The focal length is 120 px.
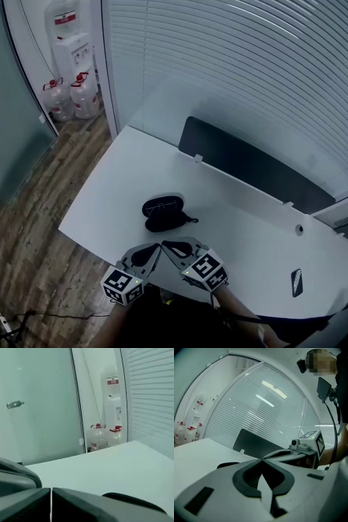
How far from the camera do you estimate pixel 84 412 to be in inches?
64.64

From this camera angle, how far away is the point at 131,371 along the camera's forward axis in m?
0.572

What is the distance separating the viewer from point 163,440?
0.509 meters

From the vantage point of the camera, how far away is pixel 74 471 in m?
0.462

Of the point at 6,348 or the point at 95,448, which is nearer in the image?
the point at 6,348

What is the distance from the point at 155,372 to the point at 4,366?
1.450m

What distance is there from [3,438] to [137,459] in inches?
57.91

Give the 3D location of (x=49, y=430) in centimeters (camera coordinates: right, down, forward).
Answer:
(-45.5, -4.9, 145.8)

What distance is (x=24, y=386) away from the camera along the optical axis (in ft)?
3.971

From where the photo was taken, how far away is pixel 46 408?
1.368 metres

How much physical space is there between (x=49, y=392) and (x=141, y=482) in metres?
1.283

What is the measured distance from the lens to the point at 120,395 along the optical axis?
0.689 metres

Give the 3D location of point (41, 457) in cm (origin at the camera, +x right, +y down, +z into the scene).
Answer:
(-58.5, 29.7, 151.8)

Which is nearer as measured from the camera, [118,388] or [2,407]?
[2,407]

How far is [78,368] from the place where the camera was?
1466mm

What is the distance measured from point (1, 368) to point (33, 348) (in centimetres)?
44.1

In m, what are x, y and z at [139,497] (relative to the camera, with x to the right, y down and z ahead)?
(0.151, 0.170, 0.332)

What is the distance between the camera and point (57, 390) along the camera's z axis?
134.7 cm

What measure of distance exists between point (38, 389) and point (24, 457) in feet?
2.955

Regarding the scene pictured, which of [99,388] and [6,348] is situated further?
[99,388]

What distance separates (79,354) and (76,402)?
0.695m
